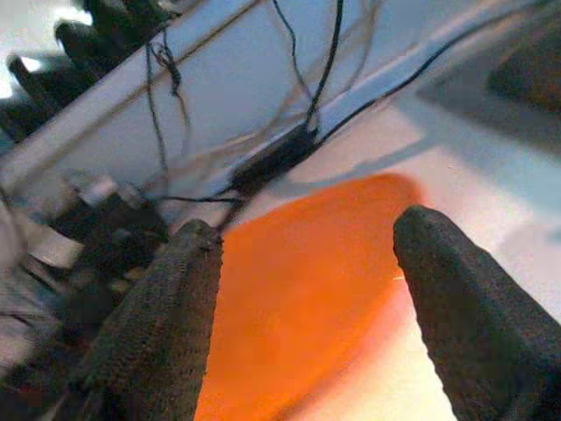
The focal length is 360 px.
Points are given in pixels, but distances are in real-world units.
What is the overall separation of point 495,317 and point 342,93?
19.33 inches

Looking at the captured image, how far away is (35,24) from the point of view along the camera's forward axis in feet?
1.760

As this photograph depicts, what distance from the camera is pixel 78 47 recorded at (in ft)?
1.770

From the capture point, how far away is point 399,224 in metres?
0.101

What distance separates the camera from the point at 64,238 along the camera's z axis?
472 millimetres

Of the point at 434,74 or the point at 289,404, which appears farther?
the point at 434,74

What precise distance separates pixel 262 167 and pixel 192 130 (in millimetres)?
130

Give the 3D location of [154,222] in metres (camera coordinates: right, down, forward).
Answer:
(-0.196, 0.017, 0.533)

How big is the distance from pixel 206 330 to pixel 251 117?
0.460m

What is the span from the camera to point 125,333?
2.42 inches

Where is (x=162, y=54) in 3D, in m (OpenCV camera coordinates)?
(-0.160, -0.207, 0.460)

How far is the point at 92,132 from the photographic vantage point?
54.2 cm

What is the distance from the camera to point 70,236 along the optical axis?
47.6cm

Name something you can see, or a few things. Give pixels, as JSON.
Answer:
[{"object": "plate", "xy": [308, 290]}]

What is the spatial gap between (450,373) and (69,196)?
1.982 feet

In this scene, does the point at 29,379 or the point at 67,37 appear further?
the point at 67,37

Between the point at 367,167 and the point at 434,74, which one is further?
the point at 434,74

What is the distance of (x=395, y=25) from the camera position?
0.471 metres
